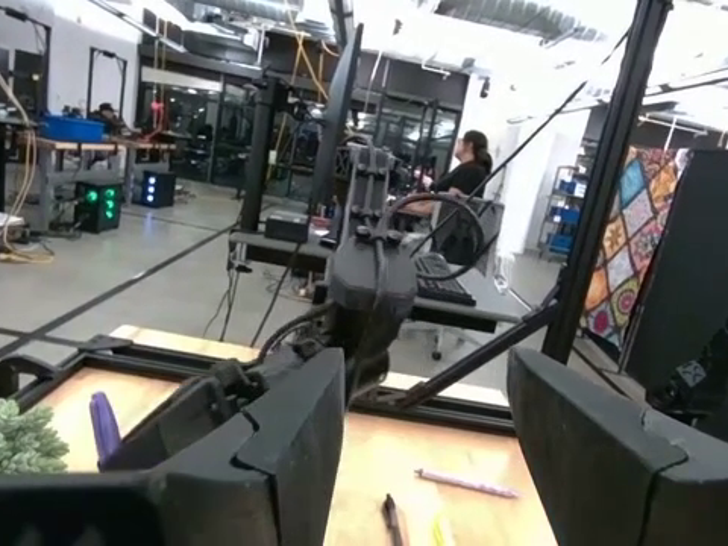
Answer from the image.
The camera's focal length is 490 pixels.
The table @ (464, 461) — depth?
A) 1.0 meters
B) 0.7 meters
B

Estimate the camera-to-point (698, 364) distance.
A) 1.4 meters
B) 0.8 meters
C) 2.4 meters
B

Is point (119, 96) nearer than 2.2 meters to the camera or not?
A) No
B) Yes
A

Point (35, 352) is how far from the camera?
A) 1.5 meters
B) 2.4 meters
B

